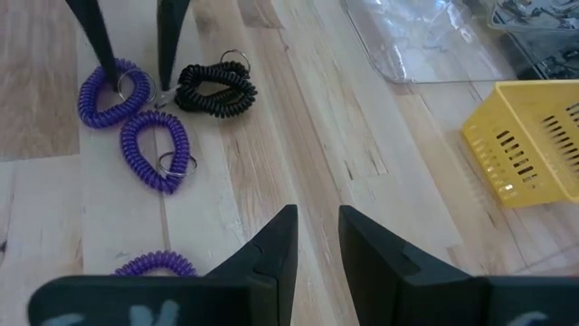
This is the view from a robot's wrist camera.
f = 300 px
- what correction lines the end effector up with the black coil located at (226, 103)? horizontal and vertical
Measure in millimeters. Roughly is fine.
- left 59 millimetres and up 21 millimetres
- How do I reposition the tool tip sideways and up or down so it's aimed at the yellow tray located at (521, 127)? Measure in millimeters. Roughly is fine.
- right 177 millimetres and up 0 millimetres
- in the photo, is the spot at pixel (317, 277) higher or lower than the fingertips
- lower
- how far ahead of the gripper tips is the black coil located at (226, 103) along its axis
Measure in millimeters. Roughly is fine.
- about 122 millimetres
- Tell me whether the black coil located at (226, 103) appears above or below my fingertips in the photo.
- above
